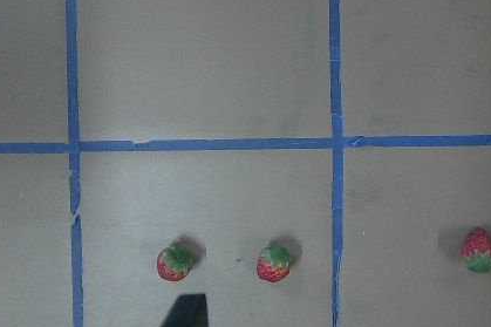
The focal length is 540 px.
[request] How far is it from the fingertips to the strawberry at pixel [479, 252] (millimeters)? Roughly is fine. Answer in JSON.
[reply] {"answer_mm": 353}
